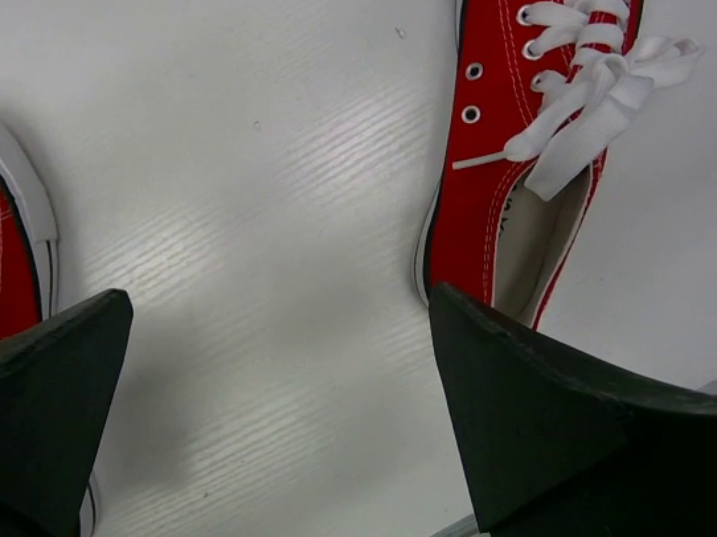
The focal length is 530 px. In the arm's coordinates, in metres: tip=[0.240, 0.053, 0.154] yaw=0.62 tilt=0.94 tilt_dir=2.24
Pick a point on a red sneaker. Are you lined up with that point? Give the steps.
Red sneaker: pixel (556, 69)
Spot straight below the gripper: (304, 284)
Offset right in the picture ≈ 0.113 m
Offset up in the picture ≈ 0.093 m
Picture right, in the arm's axes = (cos(yaw), sin(yaw)) = (cos(0.62), sin(0.62)) = (0.814, 0.581)
Picture up, in the arm's axes = (-sin(yaw), cos(yaw)) = (-0.581, 0.814)
Move = offset right · picture right + offset up · picture up = 0.113 · (0.814, 0.581) + 0.093 · (-0.581, 0.814) = (0.038, 0.141) m
New position = tip + move = (0.240, 0.053) + (0.038, 0.141) = (0.278, 0.194) m
Length of the move = √(0.038² + 0.141²) = 0.146 m
Lined up (within 0.02 m)? 0.146 ≥ 0.02, so no
